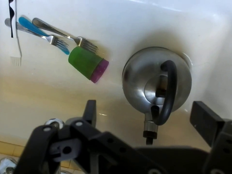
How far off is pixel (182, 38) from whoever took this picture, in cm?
Around 51.2 cm

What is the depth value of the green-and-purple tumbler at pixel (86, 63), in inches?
Around 19.3 in

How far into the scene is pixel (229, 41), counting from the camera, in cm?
Around 48.0 cm

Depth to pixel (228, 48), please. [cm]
Around 48.1 cm

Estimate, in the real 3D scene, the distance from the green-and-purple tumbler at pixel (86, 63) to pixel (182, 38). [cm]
Around 28.0 cm

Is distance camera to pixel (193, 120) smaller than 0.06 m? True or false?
False

